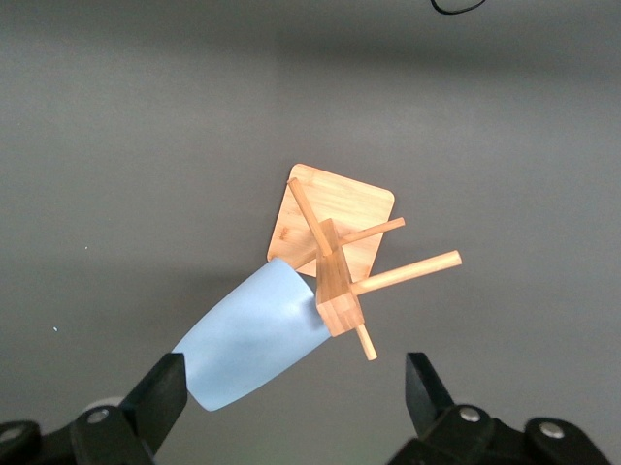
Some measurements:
Can you measure the rack @ (x=335, y=262) to the cup @ (x=254, y=339)?
Answer:
10.1 centimetres
Can you measure point (x=309, y=294) to point (x=417, y=53)?
Answer:
43.7 centimetres
Can you measure point (x=70, y=225) to point (x=541, y=272)?
Answer:
75.3 centimetres
Can you measure point (x=273, y=170) to point (x=155, y=379)?
Answer:
46.0 centimetres
At what distance from the camera does point (x=273, y=170) appear?
Answer:
57.2 centimetres
Report the depth value at point (x=541, y=272).
Answer:
59.6 centimetres
What's the range from the camera to the cup @ (x=254, y=339)?
Answer:
26.6 centimetres
